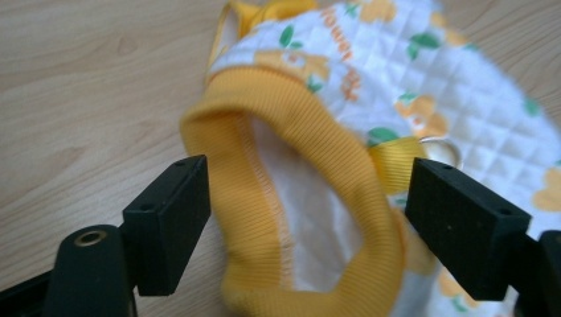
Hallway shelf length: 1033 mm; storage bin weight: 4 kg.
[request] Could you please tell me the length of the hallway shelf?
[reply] The hallway shelf is 1033 mm long.
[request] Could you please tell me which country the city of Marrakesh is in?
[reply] Morocco
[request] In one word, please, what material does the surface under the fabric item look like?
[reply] Wood
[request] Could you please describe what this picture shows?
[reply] A white quilted fabric item with a floral print and yellow ribbed trim lies on a wood-grain surface, with two black gripper fingers in front of it.
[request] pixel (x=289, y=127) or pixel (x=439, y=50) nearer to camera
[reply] pixel (x=289, y=127)
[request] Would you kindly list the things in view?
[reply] A floral quilted fabric item with yellow trim, a metal ring, a wood-grain surface and two black gripper fingers.
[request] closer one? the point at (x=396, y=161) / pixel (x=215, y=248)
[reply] point at (x=396, y=161)
